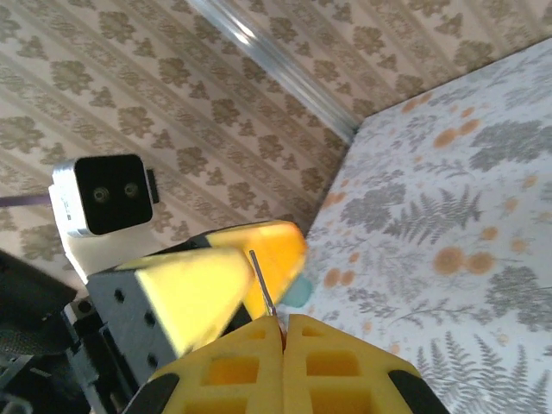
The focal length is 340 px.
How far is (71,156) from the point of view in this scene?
621 mm

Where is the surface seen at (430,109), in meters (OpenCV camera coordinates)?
(0.293, -0.186, 0.644)

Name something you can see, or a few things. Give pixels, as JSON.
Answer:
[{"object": "key", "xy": [260, 279]}]

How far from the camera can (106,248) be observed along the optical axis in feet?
0.603

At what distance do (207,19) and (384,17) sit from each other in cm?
39.7

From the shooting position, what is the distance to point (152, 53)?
0.704 meters

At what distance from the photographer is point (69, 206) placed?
16.7 centimetres

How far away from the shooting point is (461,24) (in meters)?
0.558

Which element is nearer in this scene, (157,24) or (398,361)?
(398,361)

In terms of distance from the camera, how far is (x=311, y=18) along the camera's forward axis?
690mm

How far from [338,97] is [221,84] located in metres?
0.295

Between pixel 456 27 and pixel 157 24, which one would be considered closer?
pixel 456 27

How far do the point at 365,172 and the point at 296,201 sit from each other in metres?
0.200

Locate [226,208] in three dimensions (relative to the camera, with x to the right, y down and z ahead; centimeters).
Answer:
(-11.6, 0.3, 75.5)

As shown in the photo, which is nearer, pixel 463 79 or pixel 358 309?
pixel 358 309

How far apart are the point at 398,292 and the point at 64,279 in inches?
22.09

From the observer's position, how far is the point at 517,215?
385 millimetres

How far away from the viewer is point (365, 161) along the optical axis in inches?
28.78
